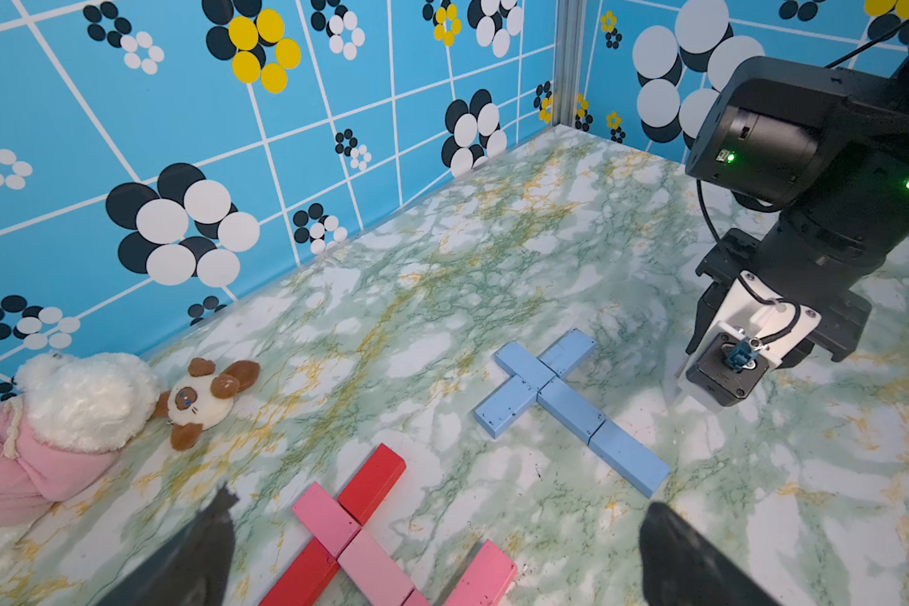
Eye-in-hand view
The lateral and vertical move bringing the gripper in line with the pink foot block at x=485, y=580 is 4 cm right and 24 cm down.
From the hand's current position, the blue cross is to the right.
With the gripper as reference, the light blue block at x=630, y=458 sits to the right.
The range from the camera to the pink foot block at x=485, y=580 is 32 cm.
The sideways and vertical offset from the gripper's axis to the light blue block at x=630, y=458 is 18 cm right and 20 cm down.
